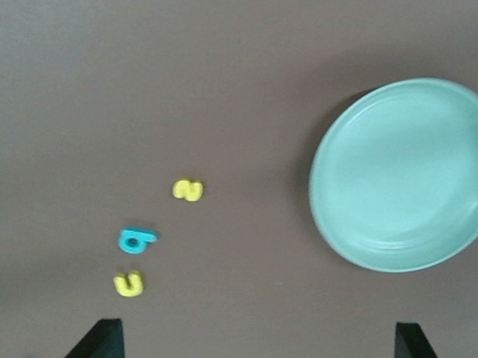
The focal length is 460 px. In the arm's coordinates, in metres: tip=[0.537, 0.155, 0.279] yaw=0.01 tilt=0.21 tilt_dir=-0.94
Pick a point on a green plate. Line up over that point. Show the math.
Green plate: at (408, 176)
Where the gripper would land: (241, 144)
Gap right in the picture ≈ 0.166 m
Gap up in the picture ≈ -0.041 m
Picture right, in the arm's axes = (cos(yaw), sin(yaw)) = (cos(0.01), sin(0.01)) = (1.000, 0.010)
Picture up, in the arm's axes = (-sin(yaw), cos(yaw)) = (-0.010, 1.000)
Move = gap right * picture right + gap up * picture up = 0.166 * (1.000, 0.010) + (-0.041) * (-0.010, 1.000) = (0.166, -0.039) m
Goal = tip + move = (0.537, 0.155) + (0.166, -0.039) = (0.703, 0.116) m
Distance to move = sqrt(0.166^2 + (-0.039)^2) = 0.171 m
Already lined up (within 0.02 m)? 0.171 >= 0.02, so no
